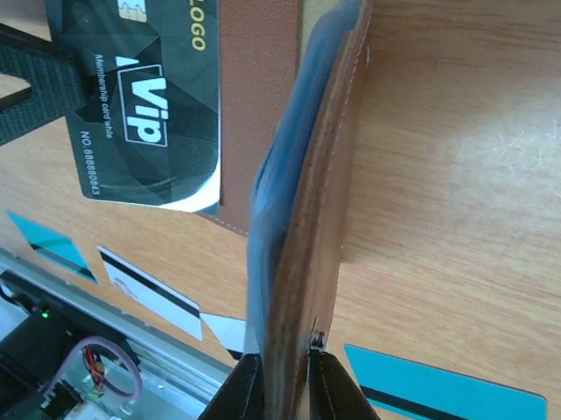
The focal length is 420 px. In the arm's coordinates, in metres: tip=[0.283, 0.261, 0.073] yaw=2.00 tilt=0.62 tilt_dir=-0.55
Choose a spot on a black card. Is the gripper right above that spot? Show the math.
Black card: at (142, 33)
Where the gripper would land: (391, 212)
Offset right in the picture ≈ -0.081 m
Offset up in the picture ≈ 0.045 m
Picture right, in the arm's axes = (cos(yaw), sin(yaw)) = (cos(2.00), sin(2.00)) = (-0.416, 0.909)
Picture up, in the arm's axes = (-sin(yaw), cos(yaw)) = (-0.909, -0.416)
Move = offset right × picture right + offset up × picture up = -0.081 × (-0.416, 0.909) + 0.045 × (-0.909, -0.416) = (-0.007, -0.092) m
Target = tip + move = (0.283, 0.261) + (-0.007, -0.092) = (0.276, 0.169) m
Length of the move = √((-0.007)² + (-0.092)²) = 0.092 m
Lined up (within 0.02 m)? 0.092 ≥ 0.02, so no
